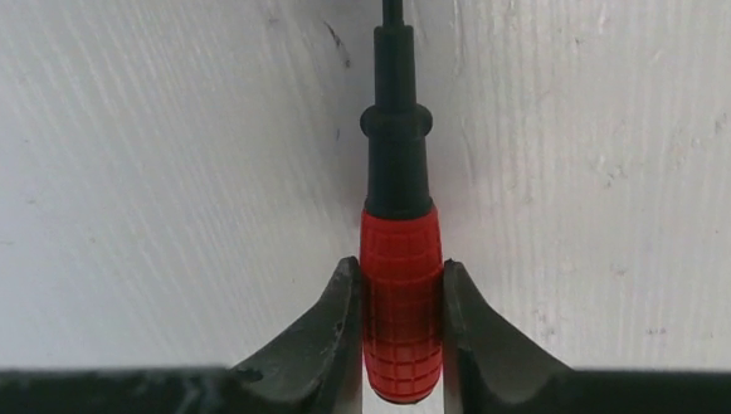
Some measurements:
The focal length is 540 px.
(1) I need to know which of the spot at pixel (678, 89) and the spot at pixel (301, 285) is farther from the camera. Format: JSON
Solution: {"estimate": "spot at pixel (301, 285)"}
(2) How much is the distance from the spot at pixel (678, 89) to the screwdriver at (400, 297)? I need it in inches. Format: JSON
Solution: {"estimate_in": 3.6}
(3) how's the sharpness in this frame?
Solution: It's a bit soft overall, with the gripper's base along the bottom edge blurry.
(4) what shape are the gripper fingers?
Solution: They're angled wedges that slope up and inward toward the middle.
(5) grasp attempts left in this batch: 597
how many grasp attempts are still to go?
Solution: 597 attempts
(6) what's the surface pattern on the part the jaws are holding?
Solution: raised grid of small blocks
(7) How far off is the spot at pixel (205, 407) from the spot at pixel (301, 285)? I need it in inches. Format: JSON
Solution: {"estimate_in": 5.3}
